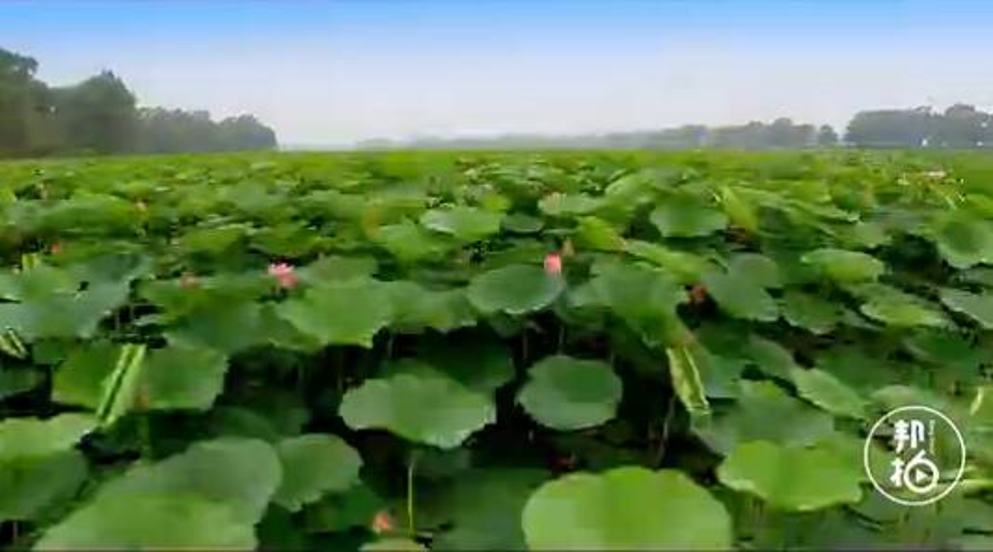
The estimated distance from the green lotus leaf at (204, 478) to the point at (189, 295) is 0.94 m.
The distance between the lens and the green lotus leaf at (204, 478) is 3.21 m.
When the point at (189, 295) and the point at (809, 470) are compared by distance to the camera, the closer is the point at (809, 470).
As the crow flies, the point at (615, 289) to the point at (265, 360) is 0.89 m.
The estimated depth of the point at (265, 360) from the camera is 3.98 m.
The depth at the point at (615, 289) is 4.01 m.
